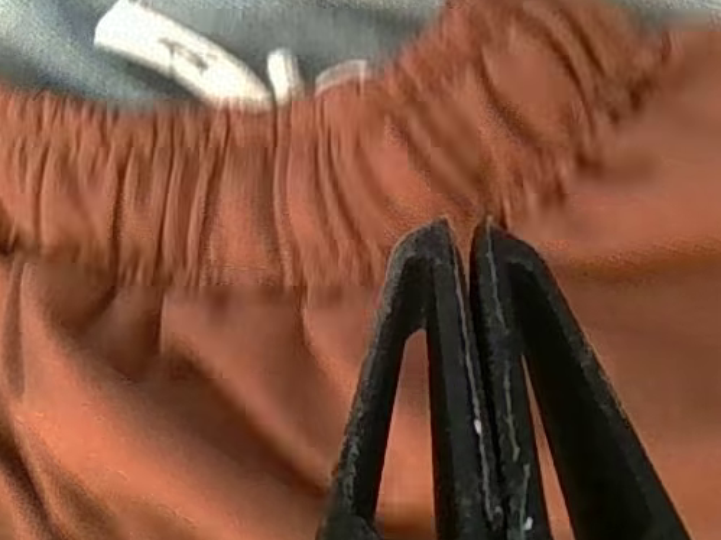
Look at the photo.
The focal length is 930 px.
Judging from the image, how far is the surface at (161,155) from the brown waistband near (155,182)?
0.006 m

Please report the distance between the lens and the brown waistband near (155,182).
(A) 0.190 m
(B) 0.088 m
(A)

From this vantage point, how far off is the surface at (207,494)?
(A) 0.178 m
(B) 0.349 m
(A)

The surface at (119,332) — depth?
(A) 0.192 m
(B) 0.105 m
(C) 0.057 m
(A)

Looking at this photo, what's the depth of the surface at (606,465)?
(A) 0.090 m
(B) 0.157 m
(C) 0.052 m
(A)

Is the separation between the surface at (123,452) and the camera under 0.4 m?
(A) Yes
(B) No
(A)

